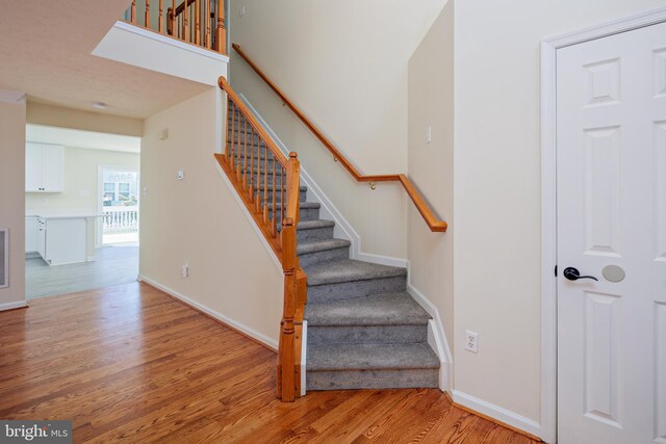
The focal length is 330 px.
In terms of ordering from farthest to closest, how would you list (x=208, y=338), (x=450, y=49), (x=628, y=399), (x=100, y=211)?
(x=100, y=211), (x=208, y=338), (x=450, y=49), (x=628, y=399)

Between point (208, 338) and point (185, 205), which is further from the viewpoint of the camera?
point (185, 205)

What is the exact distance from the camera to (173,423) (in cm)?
176

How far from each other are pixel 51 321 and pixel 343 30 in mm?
4020

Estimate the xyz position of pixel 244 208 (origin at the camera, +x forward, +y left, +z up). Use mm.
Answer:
(2850, 763, 116)

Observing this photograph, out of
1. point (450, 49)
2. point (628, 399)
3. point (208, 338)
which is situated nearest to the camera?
point (628, 399)

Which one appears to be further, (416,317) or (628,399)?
(416,317)

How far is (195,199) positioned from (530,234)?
3.07m

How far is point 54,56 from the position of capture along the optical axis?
8.32 feet

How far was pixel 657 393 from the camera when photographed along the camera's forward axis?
4.71ft

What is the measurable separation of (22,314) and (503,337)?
432 cm

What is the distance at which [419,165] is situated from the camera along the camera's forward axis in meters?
2.58

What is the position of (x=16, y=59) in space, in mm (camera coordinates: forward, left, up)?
(2576, 2458, 1259)

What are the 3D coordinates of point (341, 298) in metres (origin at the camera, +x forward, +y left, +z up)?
(2.61, -0.07, -0.60)

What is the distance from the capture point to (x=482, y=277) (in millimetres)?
1850

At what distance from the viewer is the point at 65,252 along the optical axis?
5941 mm

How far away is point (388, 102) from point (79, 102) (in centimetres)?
339

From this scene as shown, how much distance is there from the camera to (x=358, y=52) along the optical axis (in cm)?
325

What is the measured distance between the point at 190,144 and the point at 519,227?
10.5ft

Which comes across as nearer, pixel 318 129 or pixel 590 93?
pixel 590 93

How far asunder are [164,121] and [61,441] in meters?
3.38

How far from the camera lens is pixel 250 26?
4.73 m

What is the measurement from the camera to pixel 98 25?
6.88 ft
